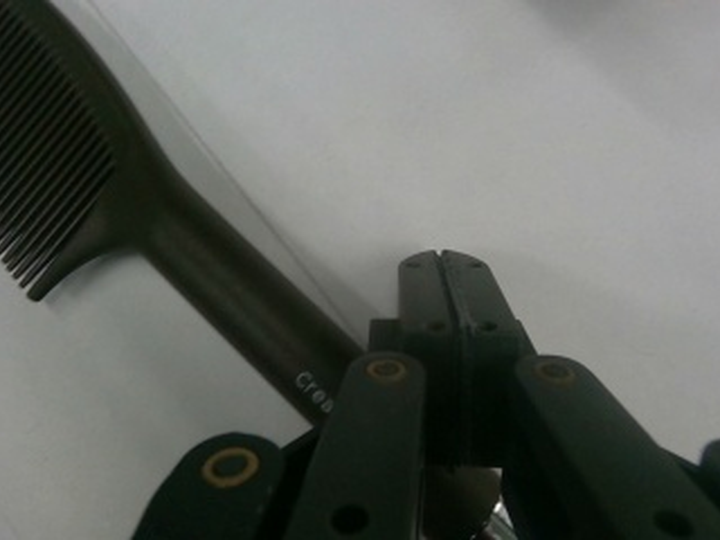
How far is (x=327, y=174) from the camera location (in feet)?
0.395

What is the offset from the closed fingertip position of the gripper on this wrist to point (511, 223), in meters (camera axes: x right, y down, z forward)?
(0.019, -0.017, 0.003)

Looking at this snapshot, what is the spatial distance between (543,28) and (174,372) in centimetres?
12.3

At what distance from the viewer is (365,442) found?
0.186ft

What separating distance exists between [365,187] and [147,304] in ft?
0.198

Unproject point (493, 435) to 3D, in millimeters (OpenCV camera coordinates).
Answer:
(21, 26, 76)

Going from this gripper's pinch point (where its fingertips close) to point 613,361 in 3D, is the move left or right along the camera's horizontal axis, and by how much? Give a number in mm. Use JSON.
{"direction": "right", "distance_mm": 41}

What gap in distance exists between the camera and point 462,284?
0.087 m

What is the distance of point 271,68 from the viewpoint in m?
0.124

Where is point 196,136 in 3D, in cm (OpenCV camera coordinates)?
(-4.0, -3.3, 12.5)

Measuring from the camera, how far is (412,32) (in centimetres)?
12.1

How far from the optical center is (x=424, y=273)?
0.298 feet

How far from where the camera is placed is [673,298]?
10.8 centimetres

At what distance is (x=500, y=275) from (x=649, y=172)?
0.043 meters

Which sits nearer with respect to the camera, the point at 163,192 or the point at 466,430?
the point at 466,430

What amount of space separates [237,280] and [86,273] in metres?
0.047

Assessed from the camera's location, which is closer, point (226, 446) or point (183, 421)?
point (226, 446)

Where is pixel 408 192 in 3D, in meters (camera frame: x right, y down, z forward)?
(0.012, -0.019, 0.118)

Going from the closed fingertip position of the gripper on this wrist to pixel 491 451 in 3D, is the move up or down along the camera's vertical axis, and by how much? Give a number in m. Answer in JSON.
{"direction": "down", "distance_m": 0.022}

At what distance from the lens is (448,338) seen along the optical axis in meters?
0.075

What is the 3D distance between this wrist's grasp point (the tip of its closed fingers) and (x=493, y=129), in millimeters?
44

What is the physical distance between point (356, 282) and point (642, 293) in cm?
6.7

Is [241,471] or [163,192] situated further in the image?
[163,192]

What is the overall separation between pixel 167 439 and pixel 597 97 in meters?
0.132

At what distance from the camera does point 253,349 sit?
0.338 ft
